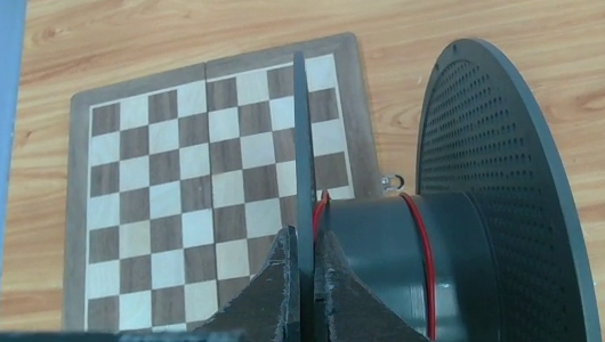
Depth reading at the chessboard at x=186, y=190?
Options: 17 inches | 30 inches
17 inches
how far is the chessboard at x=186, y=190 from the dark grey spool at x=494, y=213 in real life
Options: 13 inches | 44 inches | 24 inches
13 inches
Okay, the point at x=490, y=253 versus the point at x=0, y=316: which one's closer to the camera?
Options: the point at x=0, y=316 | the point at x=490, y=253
the point at x=490, y=253
